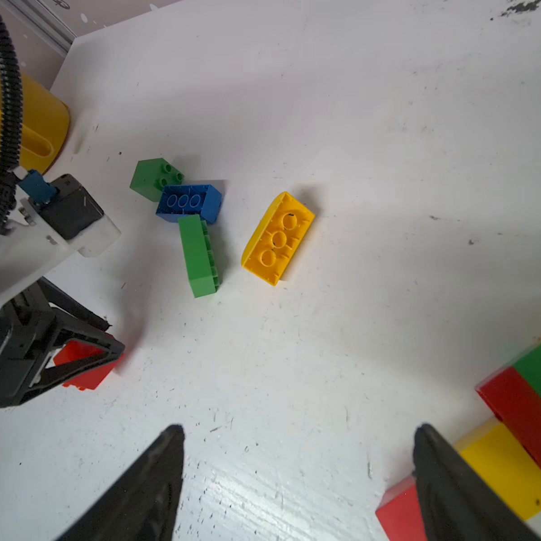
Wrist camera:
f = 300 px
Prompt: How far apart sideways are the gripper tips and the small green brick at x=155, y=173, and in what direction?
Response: 15.4 cm left

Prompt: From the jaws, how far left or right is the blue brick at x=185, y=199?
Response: 11.9 cm left

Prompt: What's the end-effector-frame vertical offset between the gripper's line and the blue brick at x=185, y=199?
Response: 0.6 cm up

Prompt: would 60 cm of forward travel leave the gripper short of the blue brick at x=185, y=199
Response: no

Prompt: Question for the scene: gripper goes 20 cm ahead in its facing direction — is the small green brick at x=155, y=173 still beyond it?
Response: yes

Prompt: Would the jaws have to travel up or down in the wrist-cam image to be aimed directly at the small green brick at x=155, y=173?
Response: up

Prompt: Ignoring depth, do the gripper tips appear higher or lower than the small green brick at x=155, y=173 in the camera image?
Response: lower

